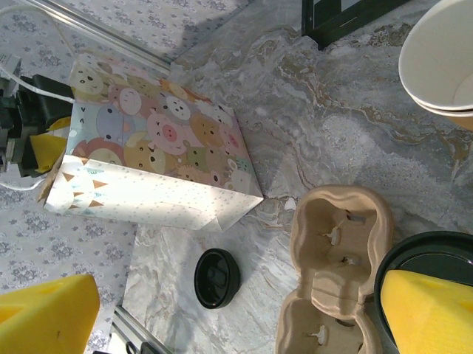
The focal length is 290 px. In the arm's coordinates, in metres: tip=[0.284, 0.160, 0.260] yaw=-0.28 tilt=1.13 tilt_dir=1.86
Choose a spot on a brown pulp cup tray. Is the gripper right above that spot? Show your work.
Brown pulp cup tray: at (342, 224)
Where the gripper would land: (461, 294)
Error right in the image ~ -0.091 m
Error up in the image ~ 0.078 m
Image right, in the arm's axes = (cos(yaw), sin(yaw)) = (cos(-0.28), sin(-0.28)) = (0.961, -0.276)
Image up, in the arm's axes = (-sin(yaw), cos(yaw)) = (0.276, 0.961)
Move = error right * image right + error up * image up = -0.091 * (0.961, -0.276) + 0.078 * (0.276, 0.961) = (-0.066, 0.100) m
Goal = tip + move = (0.284, 0.160) + (-0.066, 0.100) = (0.218, 0.260) m
Distance to move = sqrt((-0.066)**2 + 0.100**2) = 0.120 m
Lined up (within 0.02 m)? 0.120 >= 0.02, so no
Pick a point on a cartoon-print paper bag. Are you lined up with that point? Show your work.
Cartoon-print paper bag: at (157, 155)
Where the gripper would land: (461, 294)
Error right in the image ~ -0.212 m
Error up in the image ~ 0.160 m
Image right, in the arm's axes = (cos(yaw), sin(yaw)) = (cos(-0.28), sin(-0.28)) = (0.961, -0.276)
Image up, in the arm's axes = (-sin(yaw), cos(yaw)) = (0.276, 0.961)
Move = error right * image right + error up * image up = -0.212 * (0.961, -0.276) + 0.160 * (0.276, 0.961) = (-0.160, 0.212) m
Goal = tip + move = (0.284, 0.160) + (-0.160, 0.212) = (0.124, 0.372) m
Distance to move = sqrt((-0.160)**2 + 0.212**2) = 0.266 m
Lined up (within 0.02 m)? 0.266 >= 0.02, so no
